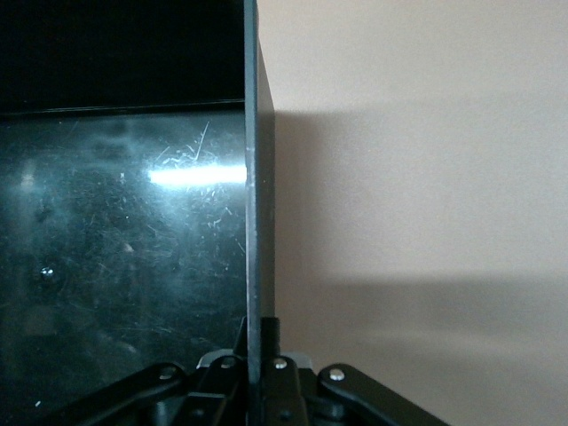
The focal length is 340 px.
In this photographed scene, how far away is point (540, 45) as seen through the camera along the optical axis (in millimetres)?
202

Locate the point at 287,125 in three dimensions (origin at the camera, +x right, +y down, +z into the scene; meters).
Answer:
(0.001, -0.059, 0.230)

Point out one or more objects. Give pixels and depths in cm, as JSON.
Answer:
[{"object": "thin wall", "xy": [252, 177], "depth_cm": 10.6}]

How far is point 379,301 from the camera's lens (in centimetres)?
21.3

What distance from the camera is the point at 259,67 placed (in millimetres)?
122

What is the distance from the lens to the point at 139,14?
0.13 metres

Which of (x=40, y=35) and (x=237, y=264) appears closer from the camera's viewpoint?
(x=40, y=35)

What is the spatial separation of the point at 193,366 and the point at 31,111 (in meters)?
0.20

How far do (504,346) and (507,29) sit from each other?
18.9 cm

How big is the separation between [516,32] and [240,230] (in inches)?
8.12

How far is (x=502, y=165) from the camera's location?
203 millimetres

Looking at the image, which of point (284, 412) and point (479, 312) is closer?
point (284, 412)

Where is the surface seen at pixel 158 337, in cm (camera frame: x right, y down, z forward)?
(-8.2, 7.9, 21.8)

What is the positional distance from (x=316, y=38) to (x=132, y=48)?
124 mm

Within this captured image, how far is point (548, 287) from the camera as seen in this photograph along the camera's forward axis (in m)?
0.20

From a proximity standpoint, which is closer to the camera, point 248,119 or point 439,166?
point 248,119

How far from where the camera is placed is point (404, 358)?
20.8cm

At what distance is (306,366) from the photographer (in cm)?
14.9
